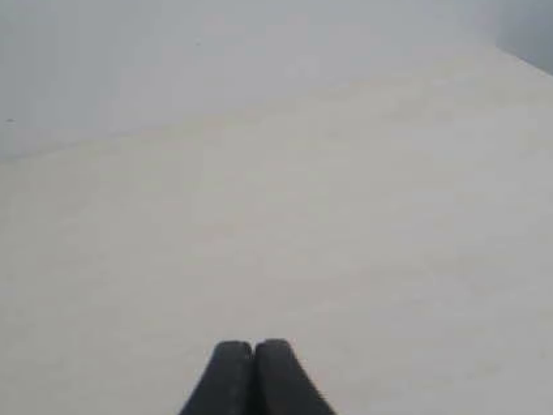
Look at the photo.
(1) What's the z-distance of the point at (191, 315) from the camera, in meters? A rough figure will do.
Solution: That's 0.42 m.
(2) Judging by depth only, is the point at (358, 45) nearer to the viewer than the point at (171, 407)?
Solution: no
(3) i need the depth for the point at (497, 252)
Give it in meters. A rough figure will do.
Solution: Maybe 0.44 m.
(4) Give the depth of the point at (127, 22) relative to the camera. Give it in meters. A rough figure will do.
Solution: That's 0.63 m.
